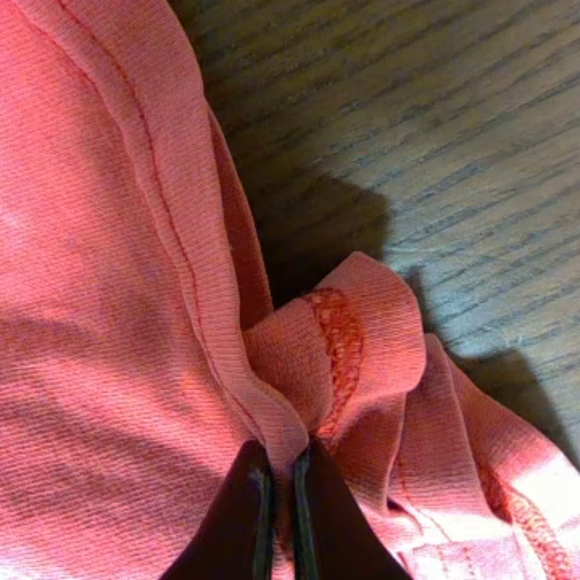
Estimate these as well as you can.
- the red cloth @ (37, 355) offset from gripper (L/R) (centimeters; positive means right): -4.7
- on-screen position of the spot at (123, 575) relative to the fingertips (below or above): below
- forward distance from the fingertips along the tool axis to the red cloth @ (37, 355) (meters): 0.015
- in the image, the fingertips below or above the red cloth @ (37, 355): below
